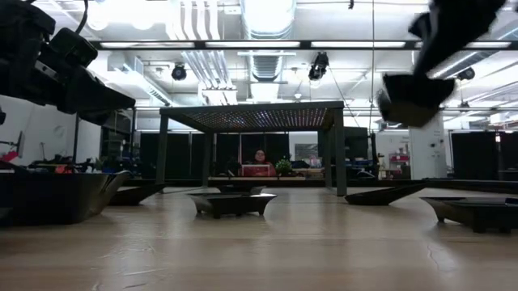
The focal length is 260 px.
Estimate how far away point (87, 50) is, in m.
0.40
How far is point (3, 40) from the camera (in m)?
0.37
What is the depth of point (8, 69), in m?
0.29
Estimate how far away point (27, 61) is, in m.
0.29
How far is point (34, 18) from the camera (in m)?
0.38
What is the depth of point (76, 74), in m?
0.35
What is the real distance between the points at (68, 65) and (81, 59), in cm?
2.1
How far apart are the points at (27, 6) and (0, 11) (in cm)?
5.4
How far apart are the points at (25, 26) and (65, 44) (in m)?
0.06
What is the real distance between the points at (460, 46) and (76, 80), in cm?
47.9
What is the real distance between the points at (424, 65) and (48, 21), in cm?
53.1
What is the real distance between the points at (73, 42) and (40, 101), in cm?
9.5
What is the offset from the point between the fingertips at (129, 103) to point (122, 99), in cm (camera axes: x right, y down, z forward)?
-0.8, -0.6, -0.6
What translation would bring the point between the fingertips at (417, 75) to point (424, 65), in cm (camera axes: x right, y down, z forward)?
0.2, -0.9, -1.1
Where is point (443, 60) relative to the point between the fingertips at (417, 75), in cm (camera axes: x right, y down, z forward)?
1.9, -1.3, -1.9
